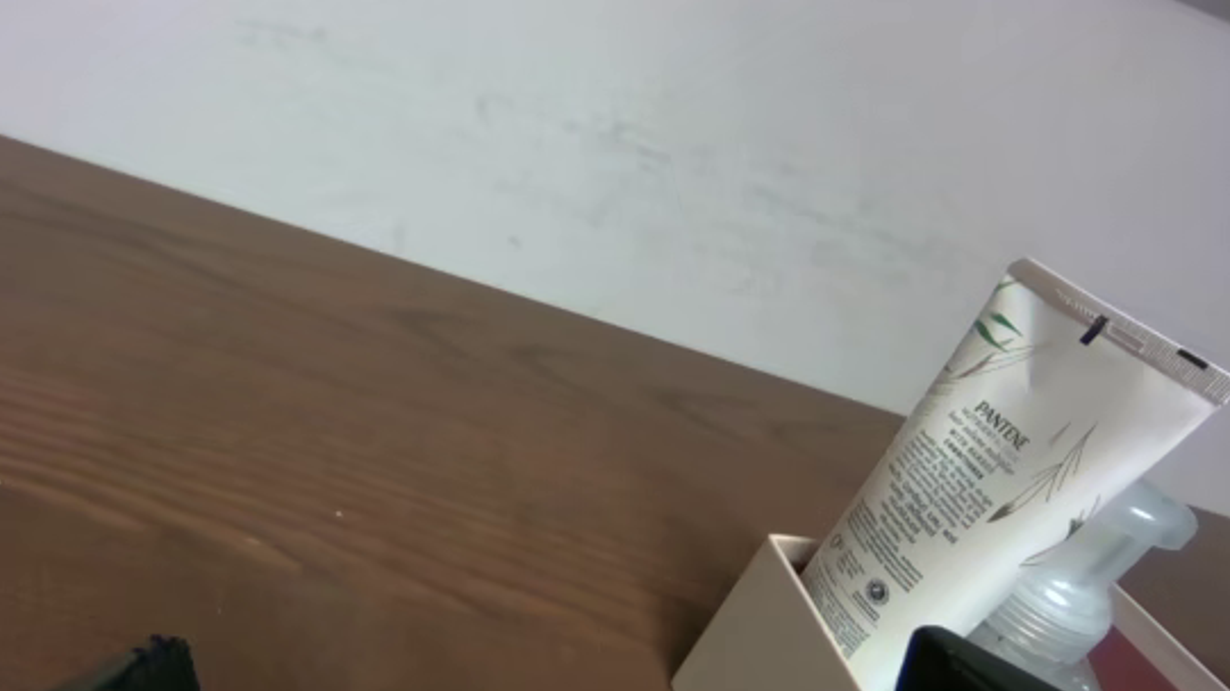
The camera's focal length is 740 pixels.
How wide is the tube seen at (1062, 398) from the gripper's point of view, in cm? 5.9 centimetres
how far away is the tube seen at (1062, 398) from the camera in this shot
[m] 0.204 metres
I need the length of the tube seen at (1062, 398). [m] 0.125 metres
